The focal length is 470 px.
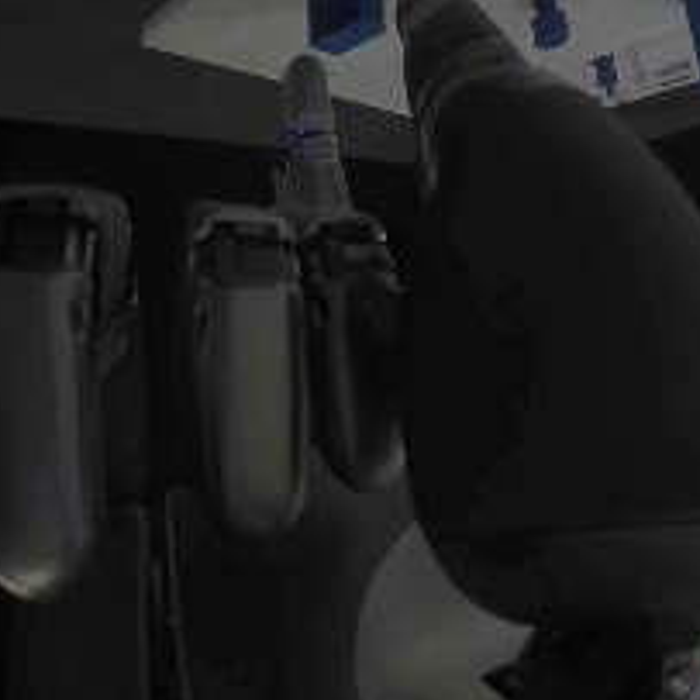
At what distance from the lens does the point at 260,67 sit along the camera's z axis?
193 mm

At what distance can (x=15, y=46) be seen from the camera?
5.81 inches

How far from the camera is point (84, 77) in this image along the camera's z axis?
0.19 meters

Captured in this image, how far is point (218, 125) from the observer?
287 millimetres

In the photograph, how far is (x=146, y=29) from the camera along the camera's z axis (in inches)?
5.99

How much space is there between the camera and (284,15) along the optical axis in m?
0.15

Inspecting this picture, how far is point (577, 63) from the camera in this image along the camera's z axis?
0.788ft

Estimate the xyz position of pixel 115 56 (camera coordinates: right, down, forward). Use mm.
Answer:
(-108, -95, 173)

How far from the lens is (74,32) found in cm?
14.8

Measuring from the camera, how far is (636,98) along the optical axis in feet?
1.14
